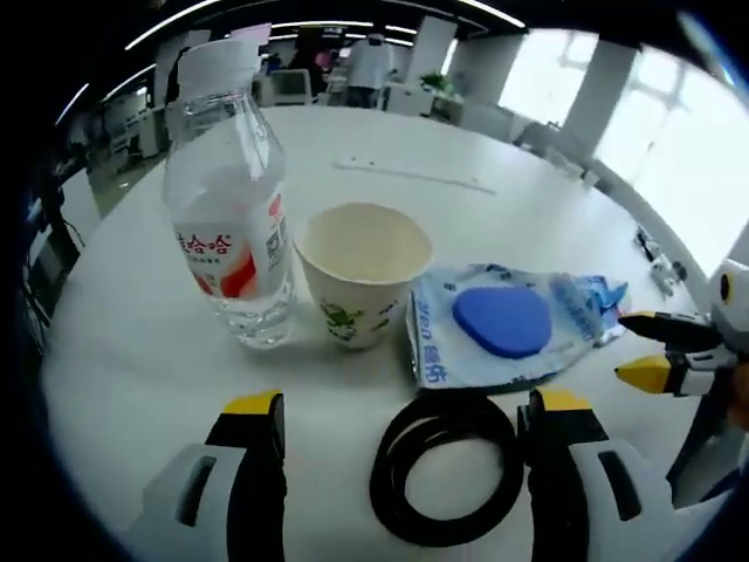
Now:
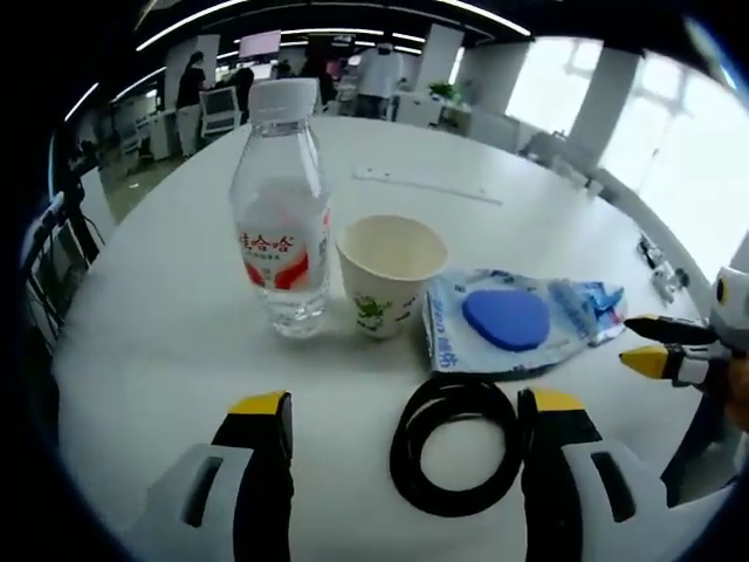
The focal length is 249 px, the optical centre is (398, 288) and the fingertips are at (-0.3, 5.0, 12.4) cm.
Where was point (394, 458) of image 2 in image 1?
[375, 488]
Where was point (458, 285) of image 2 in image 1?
[447, 282]
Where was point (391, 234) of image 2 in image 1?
[367, 226]
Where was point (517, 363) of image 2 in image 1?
[517, 374]
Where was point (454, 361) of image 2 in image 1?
[444, 374]
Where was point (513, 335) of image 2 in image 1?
[510, 339]
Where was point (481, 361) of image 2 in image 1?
[475, 373]
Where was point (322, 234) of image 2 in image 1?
[270, 229]
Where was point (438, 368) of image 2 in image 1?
[424, 384]
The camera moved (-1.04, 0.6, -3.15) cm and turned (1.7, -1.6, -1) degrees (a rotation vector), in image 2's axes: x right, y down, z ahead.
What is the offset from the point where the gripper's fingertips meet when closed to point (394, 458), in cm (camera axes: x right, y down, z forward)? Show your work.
Match in image 1: (375, 488)
Lens distortion: too large to triangulate
Depth by eye ≈ 13.9 cm
Right of the camera ≈ -0.2 cm
Down from the camera ≈ 11.4 cm
From the fingertips = (right, down, depth) − fingertips = (-0.2, 11.4, 13.9) − (-0.3, 5.0, 12.4) = (0.1, 6.4, 1.5) cm
Between the fingers? no
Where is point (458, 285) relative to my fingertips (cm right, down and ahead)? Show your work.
Match in image 1: (447, 282)
Lens distortion: small
With the camera's turn undone = (447, 282) rotated by (-1.7, 1.6, 1) degrees = (454, 290)
Shift in y = 290 − 285 = 5 px, too small to triangulate
Depth by eye ≈ 25.3 cm
Right of the camera = (x − centre x) × depth ÷ focal length = (458 − 398) × 25.3 ÷ 249 = 6.1 cm
Down from the camera = (y − centre y) × depth ÷ focal length = (285 − 288) × 25.3 ÷ 249 = -0.3 cm
From the fingertips = (right, down, depth) − fingertips = (6.1, -0.3, 25.3) − (-0.3, 5.0, 12.4) = (6.4, -5.3, 12.9) cm
Between the fingers? no
